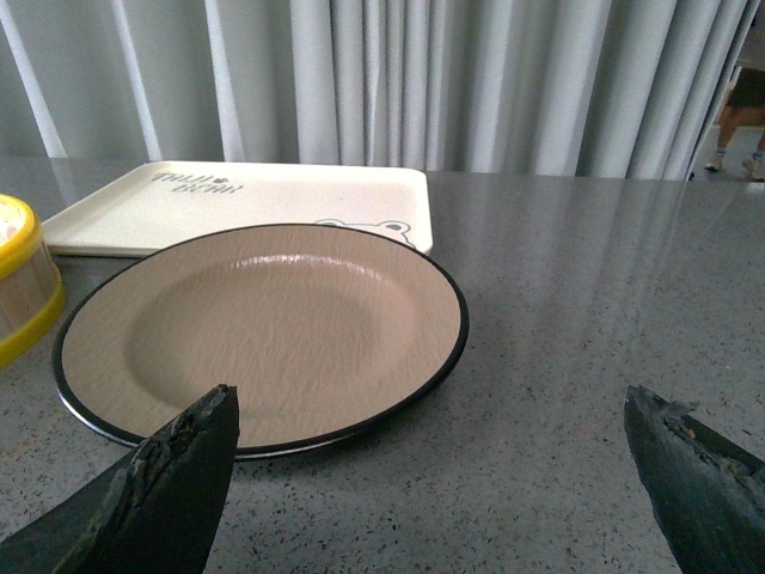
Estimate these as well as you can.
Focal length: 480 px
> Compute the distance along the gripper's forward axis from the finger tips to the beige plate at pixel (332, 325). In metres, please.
Around 0.180 m.
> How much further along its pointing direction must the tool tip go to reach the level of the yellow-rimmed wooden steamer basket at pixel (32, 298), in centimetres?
Around 19.9 cm.
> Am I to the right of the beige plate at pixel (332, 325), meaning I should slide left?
Yes.
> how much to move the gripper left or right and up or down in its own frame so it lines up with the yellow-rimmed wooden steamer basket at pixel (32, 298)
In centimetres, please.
24.7 cm left, then 9.4 cm down.
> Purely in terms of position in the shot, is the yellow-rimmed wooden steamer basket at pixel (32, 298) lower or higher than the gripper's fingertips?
Higher.
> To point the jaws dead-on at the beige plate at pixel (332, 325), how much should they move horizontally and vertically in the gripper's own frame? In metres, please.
0.041 m left, then 0.103 m down.
